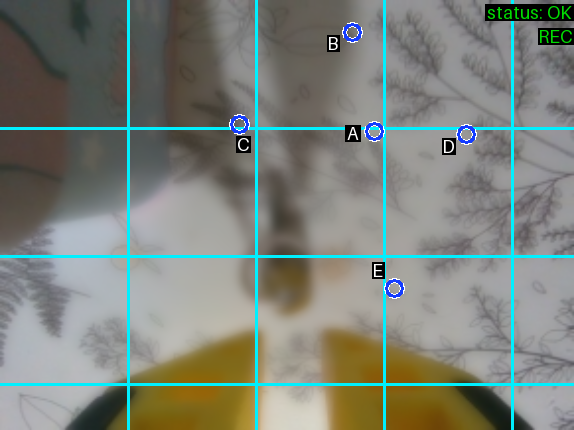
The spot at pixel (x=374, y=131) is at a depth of 0.106 meters.
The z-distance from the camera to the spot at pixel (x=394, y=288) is 0.111 meters.
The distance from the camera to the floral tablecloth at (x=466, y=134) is 0.108 meters.
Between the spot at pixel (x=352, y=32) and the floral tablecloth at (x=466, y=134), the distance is 0.047 meters.
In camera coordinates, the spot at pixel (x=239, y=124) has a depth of 0.104 meters.
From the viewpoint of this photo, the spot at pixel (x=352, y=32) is 0.103 meters away.
